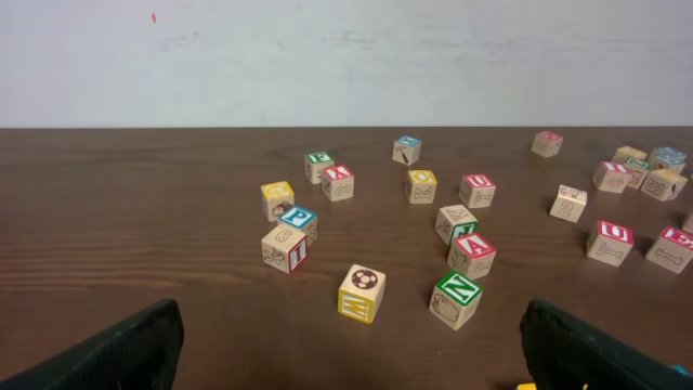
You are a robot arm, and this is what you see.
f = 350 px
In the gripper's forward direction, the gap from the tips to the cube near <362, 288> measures 145 mm.
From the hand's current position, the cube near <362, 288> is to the right.
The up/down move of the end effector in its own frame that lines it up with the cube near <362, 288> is 115 mm down.
